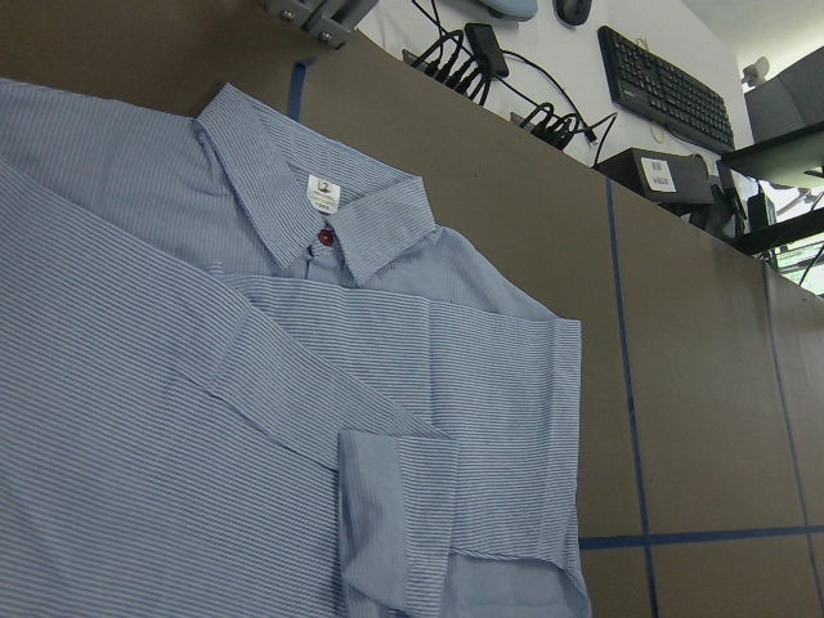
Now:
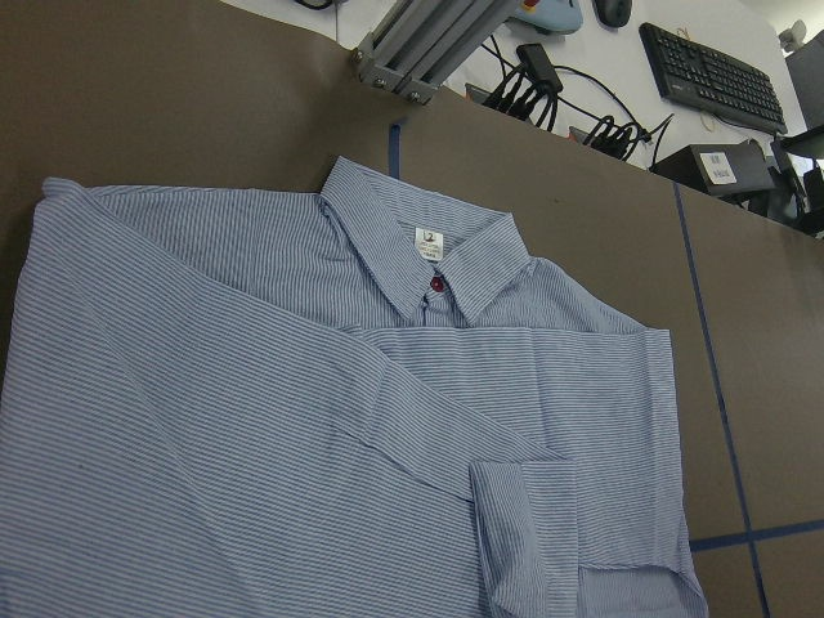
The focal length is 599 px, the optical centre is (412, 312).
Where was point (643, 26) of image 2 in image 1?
[601, 29]
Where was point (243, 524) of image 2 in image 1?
[43, 465]
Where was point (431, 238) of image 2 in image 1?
[326, 189]
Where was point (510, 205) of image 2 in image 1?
[422, 169]
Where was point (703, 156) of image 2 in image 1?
[644, 161]
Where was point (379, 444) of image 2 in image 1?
[228, 397]
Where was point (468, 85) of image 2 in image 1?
[405, 51]
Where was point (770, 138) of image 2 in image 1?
[717, 157]
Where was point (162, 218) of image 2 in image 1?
out of view
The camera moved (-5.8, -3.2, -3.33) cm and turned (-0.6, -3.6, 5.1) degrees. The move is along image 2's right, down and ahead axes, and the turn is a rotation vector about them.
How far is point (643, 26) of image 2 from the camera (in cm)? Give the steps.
In image 1: (601, 29)
Lens distortion: small
With the camera's turn undone = (601, 29) rotated by (0.6, 3.6, -5.1) degrees = (617, -3)
Shift in y = -3 - 26 = -29 px
Pixels from centre = -3 - 312 = -315 px
Depth = (focal length * move down - pixels from centre * move ahead) / shift = (599 * (-3.2) - (-315) * (-3.33)) / (-29) = (-1916.8 - 1048.95) / (-29) = -2965.75 / (-29) = 102.3 cm
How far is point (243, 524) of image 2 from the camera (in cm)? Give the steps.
In image 1: (43, 465)
Lens distortion: small
With the camera's turn undone = (43, 465) rotated by (0.6, 3.6, -5.1) degrees = (108, 482)
Shift in x = 108 - 243 = -135 px
Pixels from centre = 108 - 412 = -304 px
Depth = (focal length * move right - pixels from centre * move ahead) / shift = (599 * (-5.8) - (-304) * (-3.33)) / (-135) = (-3474.2 - 1012.32) / (-135) = -4486.52 / (-135) = 33.2 cm
